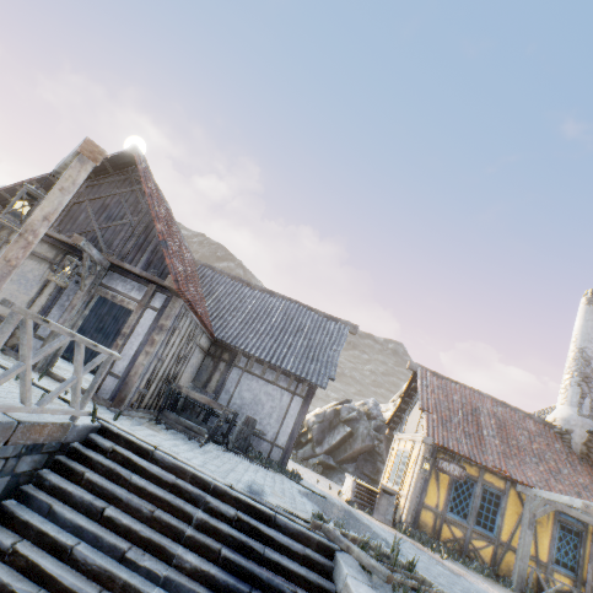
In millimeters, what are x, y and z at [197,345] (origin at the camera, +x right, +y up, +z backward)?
(-3284, -1570, -12770)

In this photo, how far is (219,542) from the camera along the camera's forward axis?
6018 millimetres

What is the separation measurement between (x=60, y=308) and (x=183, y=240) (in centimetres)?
647

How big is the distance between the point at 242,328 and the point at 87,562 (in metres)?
10.0

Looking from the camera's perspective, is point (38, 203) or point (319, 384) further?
point (319, 384)

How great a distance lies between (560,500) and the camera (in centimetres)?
1250

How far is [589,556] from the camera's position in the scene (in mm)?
13499

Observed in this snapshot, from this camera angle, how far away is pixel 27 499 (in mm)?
5356

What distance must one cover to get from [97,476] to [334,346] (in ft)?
34.2

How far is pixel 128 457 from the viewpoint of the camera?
6.49 metres

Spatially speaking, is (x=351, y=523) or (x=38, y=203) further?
(x=351, y=523)

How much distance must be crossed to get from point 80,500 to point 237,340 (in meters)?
8.64

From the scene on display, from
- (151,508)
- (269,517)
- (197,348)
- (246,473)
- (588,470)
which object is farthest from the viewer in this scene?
(588,470)

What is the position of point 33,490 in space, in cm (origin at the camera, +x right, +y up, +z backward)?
(-368, -269, -549)

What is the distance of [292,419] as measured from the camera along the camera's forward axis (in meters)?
14.1

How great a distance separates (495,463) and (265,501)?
10.1 metres

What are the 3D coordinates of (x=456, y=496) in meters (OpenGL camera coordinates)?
(5.16, -6.51, -14.02)

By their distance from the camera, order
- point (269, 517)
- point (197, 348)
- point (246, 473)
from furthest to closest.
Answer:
point (197, 348) > point (246, 473) > point (269, 517)

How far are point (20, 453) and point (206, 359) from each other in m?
9.54

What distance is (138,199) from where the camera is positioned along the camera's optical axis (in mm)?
10215

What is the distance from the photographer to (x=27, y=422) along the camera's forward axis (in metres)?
4.75

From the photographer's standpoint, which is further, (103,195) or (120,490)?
(103,195)

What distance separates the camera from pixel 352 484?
14.9m
